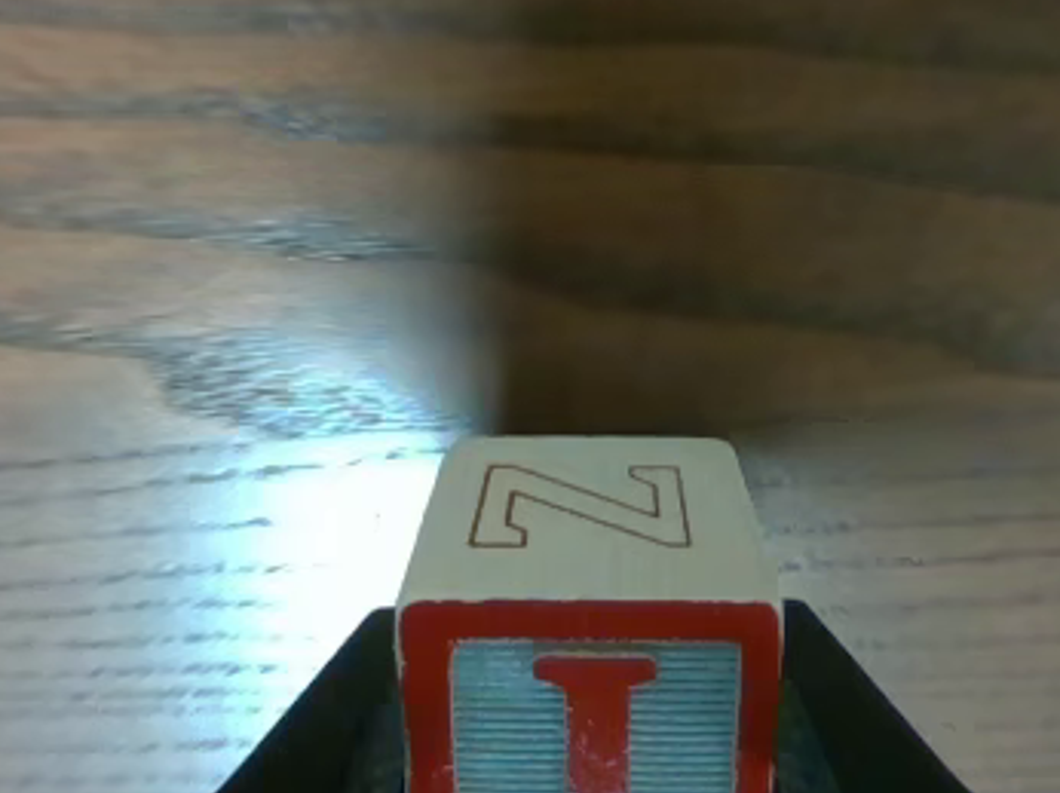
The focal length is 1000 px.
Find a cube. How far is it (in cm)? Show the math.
Position in the image: (592, 586)
Endpoints: (399, 656), (779, 656)
Apparent span = 779 - 399 = 380 px
Physical span ≈ 2.9 cm
Distance = focal length × physical span / apparent span = 1000 × 2.9 / 380 = 7.6 cm
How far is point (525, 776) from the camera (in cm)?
7.9
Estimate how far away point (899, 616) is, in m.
0.122
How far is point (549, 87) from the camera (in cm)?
10.8
